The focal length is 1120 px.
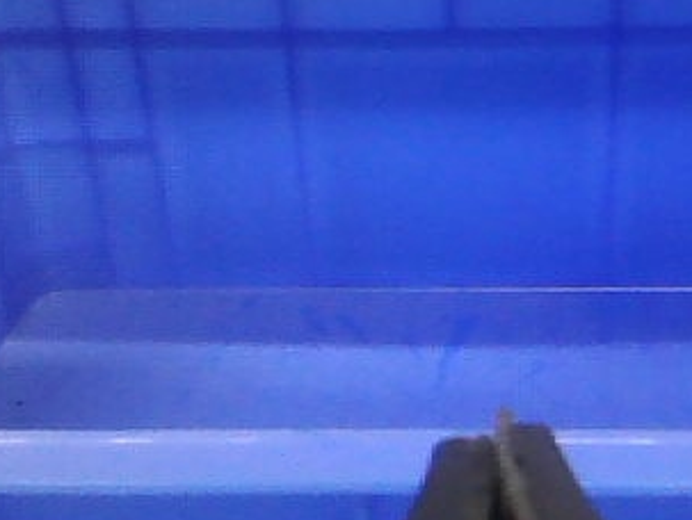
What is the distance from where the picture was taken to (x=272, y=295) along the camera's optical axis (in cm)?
54.0

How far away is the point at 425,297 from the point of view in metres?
0.527

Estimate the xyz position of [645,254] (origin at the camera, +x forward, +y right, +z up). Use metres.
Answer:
(0.509, 0.138, 0.002)

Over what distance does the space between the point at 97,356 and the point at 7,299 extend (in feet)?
0.173

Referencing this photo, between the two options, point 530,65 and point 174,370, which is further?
point 174,370

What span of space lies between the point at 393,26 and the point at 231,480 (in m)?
0.314

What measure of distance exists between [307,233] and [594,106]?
0.145 m

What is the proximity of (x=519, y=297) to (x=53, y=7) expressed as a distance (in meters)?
0.240

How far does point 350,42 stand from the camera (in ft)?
1.559

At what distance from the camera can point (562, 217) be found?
19.87 inches

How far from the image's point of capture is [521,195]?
50.1cm

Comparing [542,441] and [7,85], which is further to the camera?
[7,85]

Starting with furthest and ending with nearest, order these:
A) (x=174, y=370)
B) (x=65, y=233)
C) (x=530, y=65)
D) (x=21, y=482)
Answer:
(x=65, y=233) > (x=174, y=370) > (x=530, y=65) > (x=21, y=482)

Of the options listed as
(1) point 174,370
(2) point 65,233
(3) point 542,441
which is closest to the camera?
(3) point 542,441

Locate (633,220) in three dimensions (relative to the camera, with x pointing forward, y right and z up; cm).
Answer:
(50.1, 13.1, 1.8)

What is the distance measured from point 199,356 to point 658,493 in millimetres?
346

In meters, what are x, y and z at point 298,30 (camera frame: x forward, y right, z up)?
(0.476, -0.020, 0.097)

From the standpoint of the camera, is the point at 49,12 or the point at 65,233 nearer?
the point at 49,12

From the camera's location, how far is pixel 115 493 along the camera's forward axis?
0.625 feet

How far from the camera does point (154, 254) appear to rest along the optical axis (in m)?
0.540

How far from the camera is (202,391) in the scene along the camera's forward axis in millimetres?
488

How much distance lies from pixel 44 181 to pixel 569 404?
256 millimetres

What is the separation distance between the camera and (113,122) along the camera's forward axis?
0.508 meters
